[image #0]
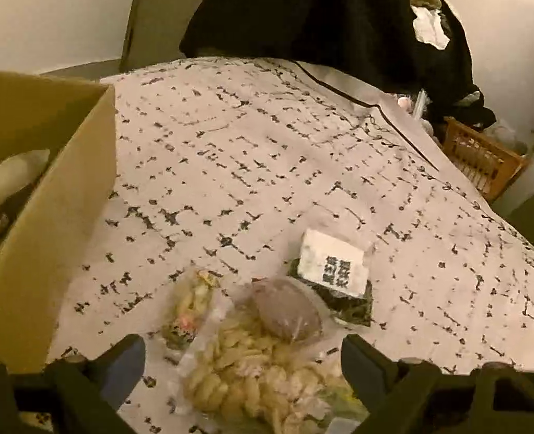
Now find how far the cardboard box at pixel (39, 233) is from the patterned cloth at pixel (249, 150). ~262 mm
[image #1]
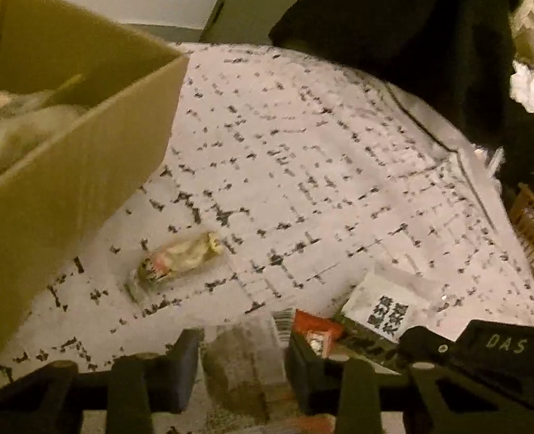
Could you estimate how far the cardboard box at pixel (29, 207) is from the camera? ~112 mm
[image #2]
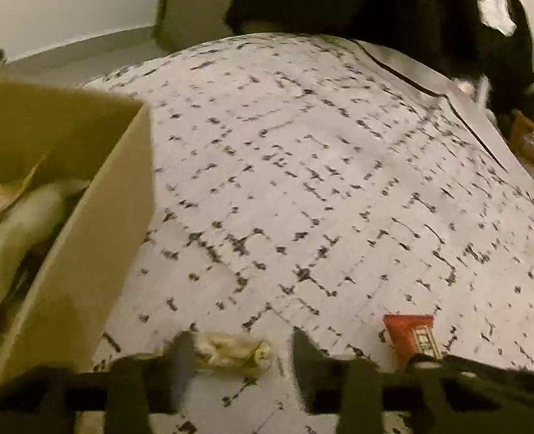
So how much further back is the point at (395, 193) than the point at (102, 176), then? ~192 mm
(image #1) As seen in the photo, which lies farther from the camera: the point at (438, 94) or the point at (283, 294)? The point at (438, 94)
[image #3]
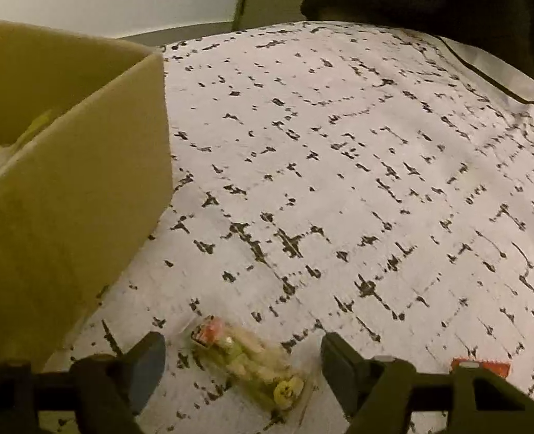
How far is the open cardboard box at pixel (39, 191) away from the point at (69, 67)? ~83 mm
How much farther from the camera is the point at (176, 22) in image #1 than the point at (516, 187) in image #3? 1082 mm
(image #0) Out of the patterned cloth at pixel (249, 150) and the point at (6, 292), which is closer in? The point at (6, 292)
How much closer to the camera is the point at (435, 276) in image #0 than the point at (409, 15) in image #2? 93 mm
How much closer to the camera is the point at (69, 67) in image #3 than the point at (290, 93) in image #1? 257 mm
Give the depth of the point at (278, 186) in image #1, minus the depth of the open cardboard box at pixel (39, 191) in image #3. 206 mm
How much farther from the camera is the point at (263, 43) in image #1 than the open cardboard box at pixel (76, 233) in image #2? 1158 mm
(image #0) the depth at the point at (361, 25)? ~491 mm
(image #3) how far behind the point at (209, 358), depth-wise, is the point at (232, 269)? ~35 mm
